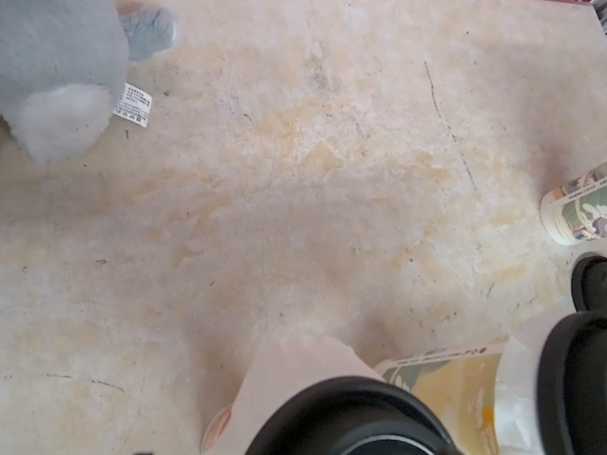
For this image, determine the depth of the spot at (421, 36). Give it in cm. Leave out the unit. 46.9
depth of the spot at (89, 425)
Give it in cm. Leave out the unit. 24.6
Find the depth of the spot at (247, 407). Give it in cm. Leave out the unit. 13.4
